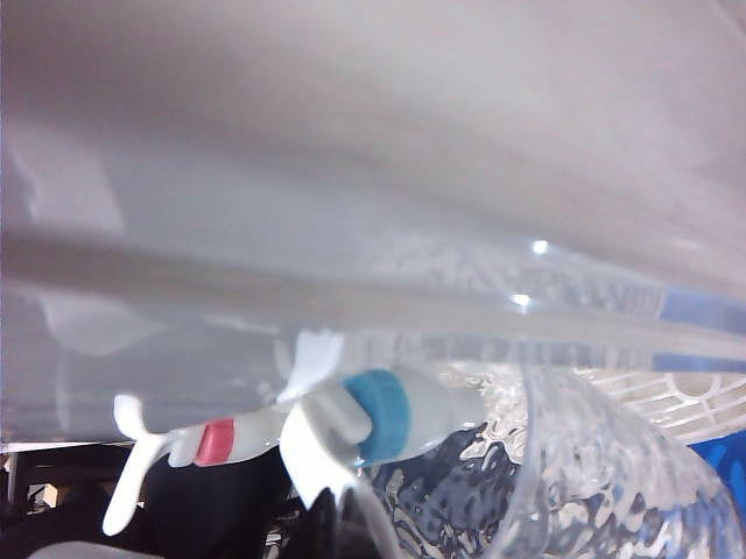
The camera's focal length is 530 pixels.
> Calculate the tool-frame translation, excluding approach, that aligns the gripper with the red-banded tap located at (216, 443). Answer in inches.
left: 2.2 in; down: 3.0 in
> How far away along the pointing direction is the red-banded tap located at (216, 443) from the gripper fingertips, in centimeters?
7.6 cm
